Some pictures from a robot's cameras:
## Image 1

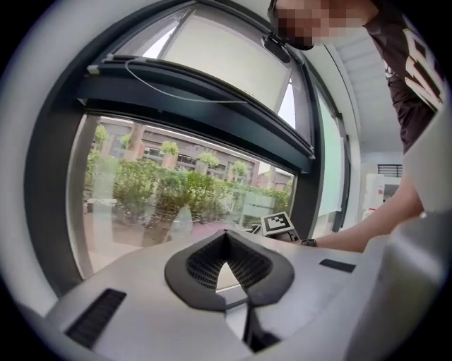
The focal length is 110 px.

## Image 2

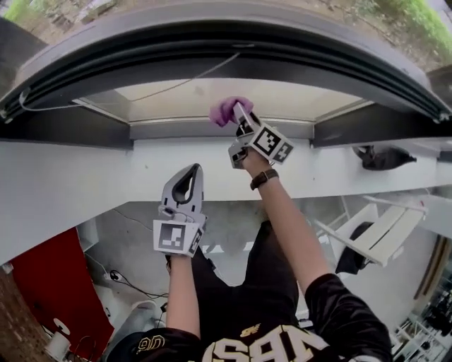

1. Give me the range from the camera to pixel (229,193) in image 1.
35.0 cm
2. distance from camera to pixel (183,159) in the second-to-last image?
28.1 cm
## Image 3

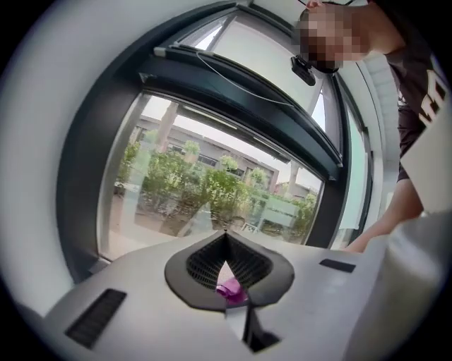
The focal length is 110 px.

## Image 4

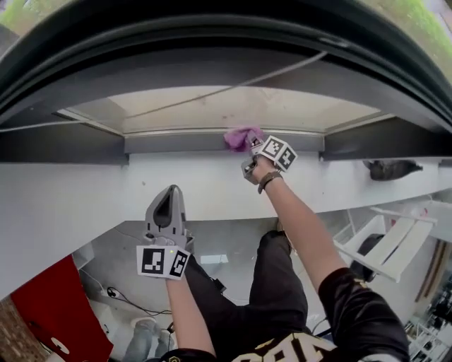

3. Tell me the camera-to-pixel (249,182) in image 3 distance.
34.7 cm
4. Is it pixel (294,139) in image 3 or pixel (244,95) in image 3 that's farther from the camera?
pixel (294,139) in image 3
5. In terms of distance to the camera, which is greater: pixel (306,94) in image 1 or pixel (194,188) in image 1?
pixel (306,94) in image 1
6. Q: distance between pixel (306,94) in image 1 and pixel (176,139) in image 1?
72.6 cm
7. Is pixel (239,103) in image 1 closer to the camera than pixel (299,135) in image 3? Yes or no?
yes
